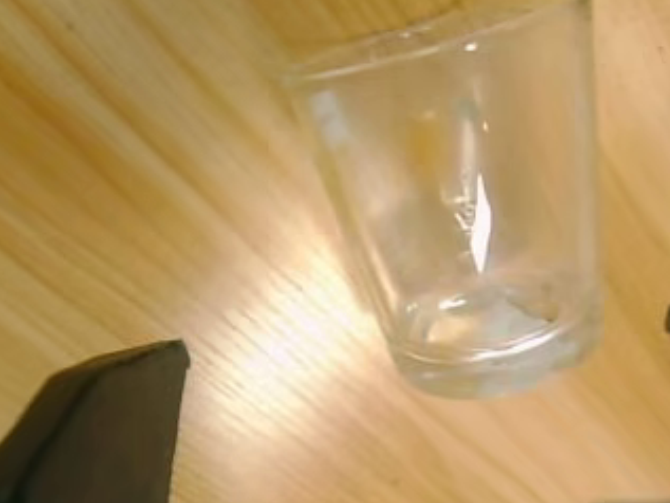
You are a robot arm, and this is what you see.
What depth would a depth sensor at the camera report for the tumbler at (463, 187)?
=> 20.5cm.
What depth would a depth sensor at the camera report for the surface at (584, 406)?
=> 23.7cm.
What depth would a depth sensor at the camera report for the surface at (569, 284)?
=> 22.0cm.
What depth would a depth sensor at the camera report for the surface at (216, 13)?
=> 18.2cm.
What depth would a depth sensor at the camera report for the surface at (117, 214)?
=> 19.1cm.
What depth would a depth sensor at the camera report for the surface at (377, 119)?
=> 19.6cm.
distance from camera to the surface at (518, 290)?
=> 21.8cm.
